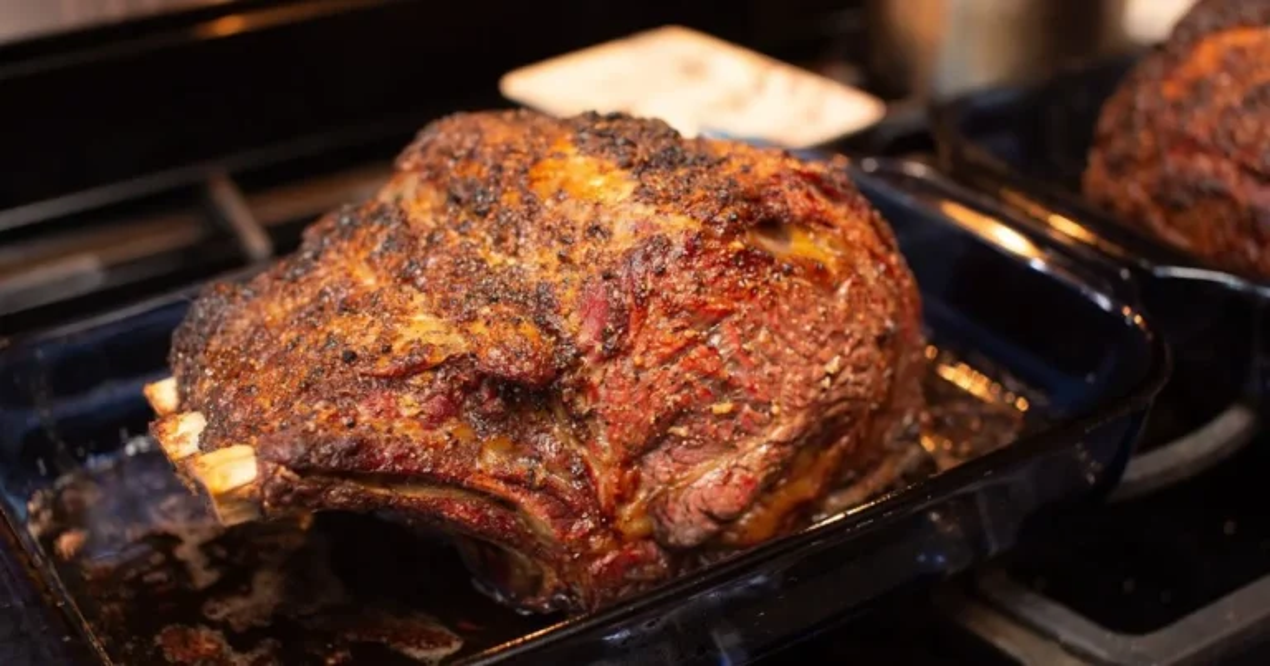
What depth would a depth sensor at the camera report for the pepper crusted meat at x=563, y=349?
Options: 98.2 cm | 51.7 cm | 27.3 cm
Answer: 51.7 cm
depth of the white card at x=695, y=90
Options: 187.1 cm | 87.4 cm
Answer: 87.4 cm
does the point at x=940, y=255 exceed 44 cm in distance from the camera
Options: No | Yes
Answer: Yes
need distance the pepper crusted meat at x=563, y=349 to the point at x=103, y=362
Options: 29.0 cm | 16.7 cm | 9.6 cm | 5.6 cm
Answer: 16.7 cm
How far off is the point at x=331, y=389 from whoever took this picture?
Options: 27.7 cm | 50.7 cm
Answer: 50.7 cm
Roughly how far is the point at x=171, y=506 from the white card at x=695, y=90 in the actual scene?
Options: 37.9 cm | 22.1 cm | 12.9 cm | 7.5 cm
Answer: 37.9 cm
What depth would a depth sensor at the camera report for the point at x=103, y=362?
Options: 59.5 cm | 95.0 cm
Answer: 59.5 cm
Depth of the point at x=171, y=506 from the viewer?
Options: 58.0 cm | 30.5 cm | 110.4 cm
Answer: 58.0 cm
